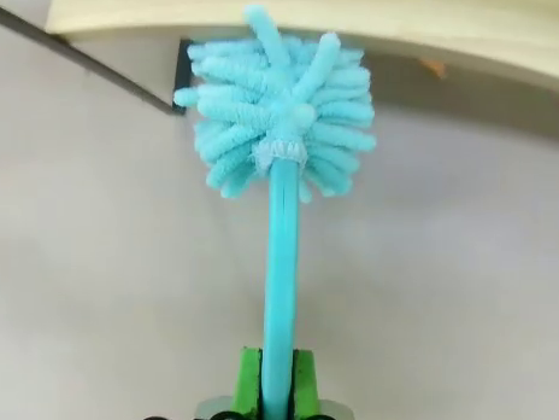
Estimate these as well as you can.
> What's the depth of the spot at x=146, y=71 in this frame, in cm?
It's 32.3cm away.
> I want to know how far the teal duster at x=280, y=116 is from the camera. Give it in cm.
Estimated at 12.9cm.
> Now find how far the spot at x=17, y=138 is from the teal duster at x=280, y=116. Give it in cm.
They're about 33.4cm apart.
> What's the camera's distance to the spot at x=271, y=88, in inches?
Roughly 5.1in from the viewpoint.
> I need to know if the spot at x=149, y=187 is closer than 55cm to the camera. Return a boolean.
True
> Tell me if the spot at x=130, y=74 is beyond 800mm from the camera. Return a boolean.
False
